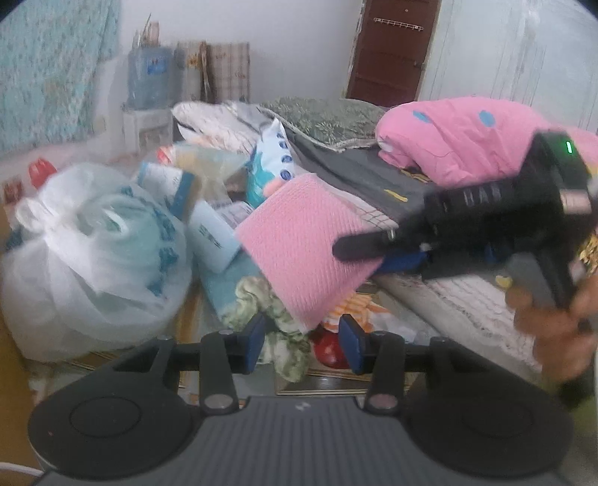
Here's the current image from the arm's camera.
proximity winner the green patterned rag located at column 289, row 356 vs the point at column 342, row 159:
The green patterned rag located at column 289, row 356.
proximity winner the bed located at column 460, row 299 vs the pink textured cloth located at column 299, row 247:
The pink textured cloth.
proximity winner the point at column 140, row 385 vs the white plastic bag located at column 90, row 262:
The point at column 140, row 385.
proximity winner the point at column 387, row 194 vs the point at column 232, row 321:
The point at column 232, row 321.
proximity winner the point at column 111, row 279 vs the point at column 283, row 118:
The point at column 111, row 279.
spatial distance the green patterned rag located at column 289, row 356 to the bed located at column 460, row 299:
8 inches.
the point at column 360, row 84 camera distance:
92 inches.
